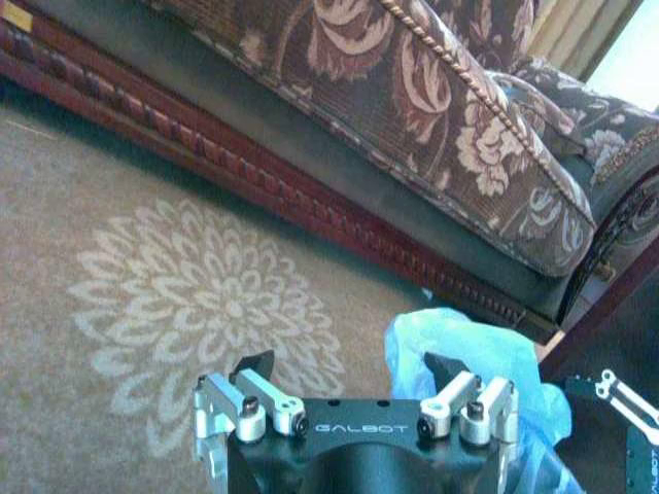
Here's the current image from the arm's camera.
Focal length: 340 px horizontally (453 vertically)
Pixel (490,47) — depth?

It's roughly 1.284 meters from the lens.

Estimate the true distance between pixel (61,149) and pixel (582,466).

Around 0.923 meters, point to point.

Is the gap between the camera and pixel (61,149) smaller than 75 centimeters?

yes

